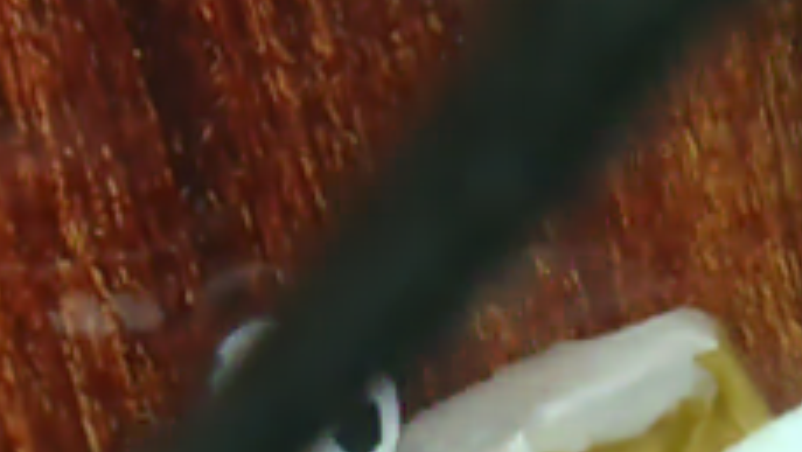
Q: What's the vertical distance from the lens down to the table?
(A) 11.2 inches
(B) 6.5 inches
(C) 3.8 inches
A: (A) 11.2 inches
